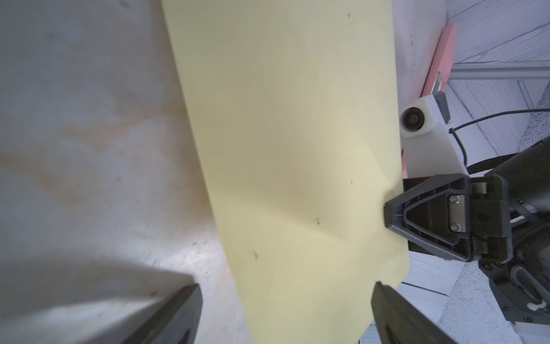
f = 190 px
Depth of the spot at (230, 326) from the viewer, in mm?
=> 128
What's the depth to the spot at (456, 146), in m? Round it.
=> 0.16
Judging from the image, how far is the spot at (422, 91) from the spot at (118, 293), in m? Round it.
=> 0.51
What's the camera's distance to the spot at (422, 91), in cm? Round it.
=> 38
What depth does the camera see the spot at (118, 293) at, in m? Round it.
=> 0.07
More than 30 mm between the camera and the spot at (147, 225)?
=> Yes
